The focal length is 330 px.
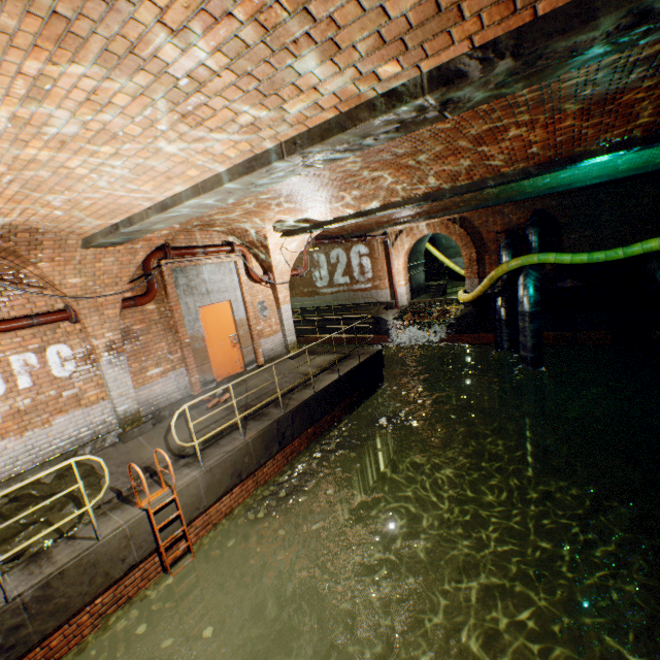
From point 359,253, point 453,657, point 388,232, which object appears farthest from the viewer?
point 359,253

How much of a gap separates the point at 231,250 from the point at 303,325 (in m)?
11.0

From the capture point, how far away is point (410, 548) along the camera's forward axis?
9.58 meters

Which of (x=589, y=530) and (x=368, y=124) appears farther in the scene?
(x=589, y=530)

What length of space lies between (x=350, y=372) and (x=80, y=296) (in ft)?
22.9

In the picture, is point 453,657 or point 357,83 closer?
point 357,83

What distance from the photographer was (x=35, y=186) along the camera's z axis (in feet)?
11.6

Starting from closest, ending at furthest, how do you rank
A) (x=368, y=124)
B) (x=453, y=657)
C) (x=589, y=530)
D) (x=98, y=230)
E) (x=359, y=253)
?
(x=368, y=124)
(x=98, y=230)
(x=453, y=657)
(x=589, y=530)
(x=359, y=253)

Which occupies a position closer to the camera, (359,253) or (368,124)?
(368,124)

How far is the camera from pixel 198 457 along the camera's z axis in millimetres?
6668

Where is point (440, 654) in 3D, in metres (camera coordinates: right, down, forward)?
(2.42, 7.08, 7.20)

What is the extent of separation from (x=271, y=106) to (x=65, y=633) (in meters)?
6.87

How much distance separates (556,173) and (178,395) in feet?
37.5

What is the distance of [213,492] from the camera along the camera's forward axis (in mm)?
6293

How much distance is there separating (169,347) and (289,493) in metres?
4.61

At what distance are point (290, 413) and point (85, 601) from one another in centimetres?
458

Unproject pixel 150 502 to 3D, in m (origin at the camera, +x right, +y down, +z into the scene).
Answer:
(-2.84, 2.73, 5.21)

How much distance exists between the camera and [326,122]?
102 inches

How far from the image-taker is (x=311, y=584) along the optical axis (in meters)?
8.38

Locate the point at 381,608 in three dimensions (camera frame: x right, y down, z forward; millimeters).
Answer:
(1248, 6822, 8070)

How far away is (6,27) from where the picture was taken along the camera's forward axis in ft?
5.41

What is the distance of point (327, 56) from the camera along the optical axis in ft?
6.48

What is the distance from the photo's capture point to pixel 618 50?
6.46 feet
